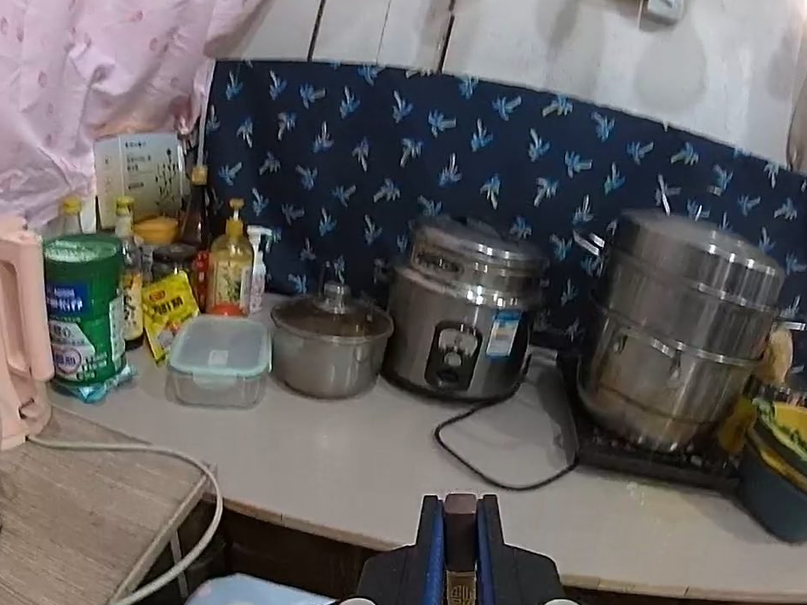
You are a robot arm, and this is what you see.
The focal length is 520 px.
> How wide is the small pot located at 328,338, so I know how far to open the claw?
0.172 m
